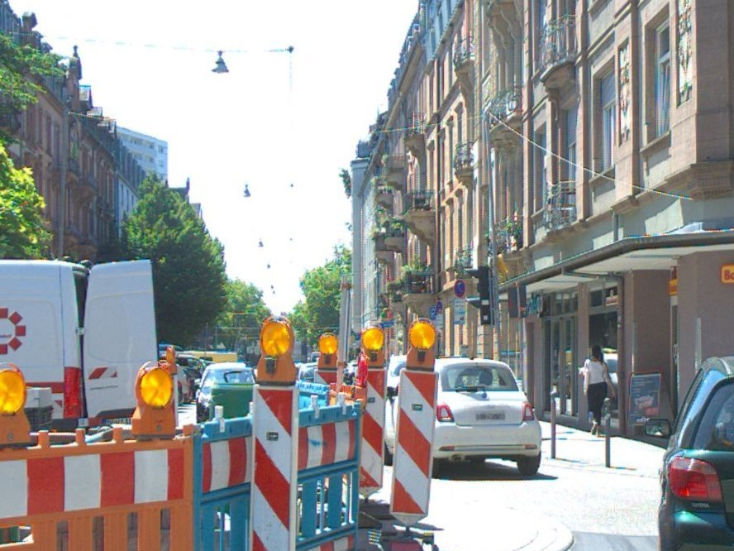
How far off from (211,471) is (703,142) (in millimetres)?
15604

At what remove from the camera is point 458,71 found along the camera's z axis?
58810mm

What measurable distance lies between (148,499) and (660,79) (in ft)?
63.1

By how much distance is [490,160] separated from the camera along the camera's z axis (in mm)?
46478

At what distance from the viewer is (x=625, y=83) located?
2797cm

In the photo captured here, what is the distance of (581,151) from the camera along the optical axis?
32.0 meters

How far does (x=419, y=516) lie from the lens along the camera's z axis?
39.0 feet

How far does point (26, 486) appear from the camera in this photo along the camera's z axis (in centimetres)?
635

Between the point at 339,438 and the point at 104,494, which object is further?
the point at 339,438

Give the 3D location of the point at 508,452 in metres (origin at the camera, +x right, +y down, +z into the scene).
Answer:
(1.78, 2.13, 16.69)

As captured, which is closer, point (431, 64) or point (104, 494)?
point (104, 494)

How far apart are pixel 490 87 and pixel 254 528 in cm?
3993

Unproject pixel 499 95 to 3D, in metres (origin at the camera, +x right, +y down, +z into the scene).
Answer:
(4.49, -5.77, 45.09)

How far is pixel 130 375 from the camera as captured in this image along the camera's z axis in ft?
53.2

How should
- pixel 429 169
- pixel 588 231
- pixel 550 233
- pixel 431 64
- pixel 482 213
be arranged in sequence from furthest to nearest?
1. pixel 429 169
2. pixel 431 64
3. pixel 482 213
4. pixel 550 233
5. pixel 588 231

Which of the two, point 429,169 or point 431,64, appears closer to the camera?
point 431,64

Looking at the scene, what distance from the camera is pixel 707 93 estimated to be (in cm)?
2137

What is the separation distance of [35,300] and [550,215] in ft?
70.5

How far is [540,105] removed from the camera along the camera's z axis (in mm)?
36847

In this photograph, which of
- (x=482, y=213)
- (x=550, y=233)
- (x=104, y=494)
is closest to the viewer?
(x=104, y=494)

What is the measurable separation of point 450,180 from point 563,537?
50527 millimetres

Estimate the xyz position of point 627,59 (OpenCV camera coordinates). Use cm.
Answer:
(535, -422, 2724)

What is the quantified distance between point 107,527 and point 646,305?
62.4 feet
